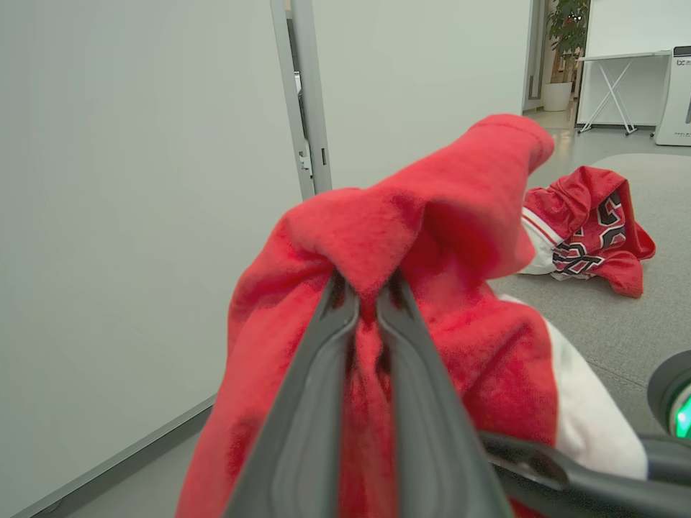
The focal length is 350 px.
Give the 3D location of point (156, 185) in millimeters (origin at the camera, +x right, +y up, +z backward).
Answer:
(-291, 113, -546)

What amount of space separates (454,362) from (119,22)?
604 mm

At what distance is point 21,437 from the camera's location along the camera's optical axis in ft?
1.659

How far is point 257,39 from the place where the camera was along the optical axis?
0.589 metres

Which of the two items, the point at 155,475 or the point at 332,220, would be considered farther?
the point at 155,475

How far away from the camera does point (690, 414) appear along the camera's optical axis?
0.391 feet

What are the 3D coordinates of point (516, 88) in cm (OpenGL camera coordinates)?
(62.0, 61.6, -122.6)

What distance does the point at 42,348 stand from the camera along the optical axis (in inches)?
19.62

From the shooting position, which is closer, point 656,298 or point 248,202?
point 656,298

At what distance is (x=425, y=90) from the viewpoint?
900mm

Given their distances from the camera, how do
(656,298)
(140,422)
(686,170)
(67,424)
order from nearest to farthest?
(656,298) → (67,424) → (140,422) → (686,170)

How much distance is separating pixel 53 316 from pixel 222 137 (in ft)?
1.205

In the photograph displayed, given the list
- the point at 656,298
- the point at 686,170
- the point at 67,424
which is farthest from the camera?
the point at 686,170

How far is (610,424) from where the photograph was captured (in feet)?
0.307

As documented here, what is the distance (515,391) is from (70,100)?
590 millimetres

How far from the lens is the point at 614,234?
0.392m

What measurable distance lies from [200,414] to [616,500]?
0.817m

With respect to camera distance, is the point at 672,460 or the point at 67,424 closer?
the point at 672,460

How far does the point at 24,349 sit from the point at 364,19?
32.57 inches

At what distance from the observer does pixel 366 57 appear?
2.450 feet

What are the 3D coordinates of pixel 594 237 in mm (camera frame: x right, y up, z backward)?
(293, 25, -399)

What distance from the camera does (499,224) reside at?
0.098 meters

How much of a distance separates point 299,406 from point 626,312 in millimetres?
458
